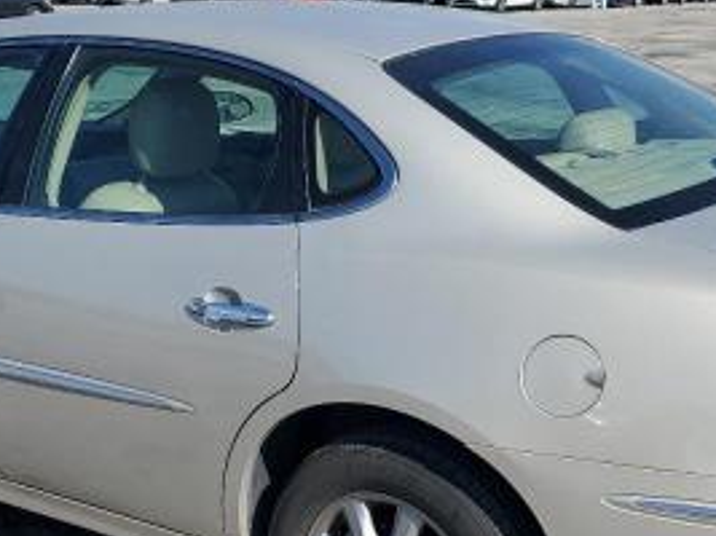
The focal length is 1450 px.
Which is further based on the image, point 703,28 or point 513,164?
point 703,28

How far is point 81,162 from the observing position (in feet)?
12.2

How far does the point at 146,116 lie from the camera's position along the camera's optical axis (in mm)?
3746

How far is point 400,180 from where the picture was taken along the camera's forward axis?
10.3 feet

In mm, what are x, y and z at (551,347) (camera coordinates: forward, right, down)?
(2821, 376, 155)

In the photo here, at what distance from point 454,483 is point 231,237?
782 millimetres

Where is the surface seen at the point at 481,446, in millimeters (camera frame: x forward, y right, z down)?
(2873, 246, 356)

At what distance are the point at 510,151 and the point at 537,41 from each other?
87cm

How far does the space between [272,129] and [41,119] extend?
2.38 feet

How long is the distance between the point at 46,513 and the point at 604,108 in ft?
5.88

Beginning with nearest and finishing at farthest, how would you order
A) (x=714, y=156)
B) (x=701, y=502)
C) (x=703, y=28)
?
(x=701, y=502) → (x=714, y=156) → (x=703, y=28)

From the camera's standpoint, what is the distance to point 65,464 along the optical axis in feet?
12.0

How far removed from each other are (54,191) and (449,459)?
132 cm

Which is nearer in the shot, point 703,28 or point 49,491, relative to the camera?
point 49,491

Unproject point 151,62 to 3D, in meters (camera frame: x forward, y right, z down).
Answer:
(3.69, -0.52, -0.51)

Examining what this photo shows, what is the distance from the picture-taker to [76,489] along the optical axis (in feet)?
12.0

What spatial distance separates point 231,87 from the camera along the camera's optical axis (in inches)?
139

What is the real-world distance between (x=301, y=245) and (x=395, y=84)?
0.44 m

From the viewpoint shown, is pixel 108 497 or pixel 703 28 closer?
pixel 108 497

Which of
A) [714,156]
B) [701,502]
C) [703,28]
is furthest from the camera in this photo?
[703,28]

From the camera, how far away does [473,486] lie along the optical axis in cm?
294

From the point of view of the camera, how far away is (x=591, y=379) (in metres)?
2.78

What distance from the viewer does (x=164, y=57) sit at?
3661 millimetres
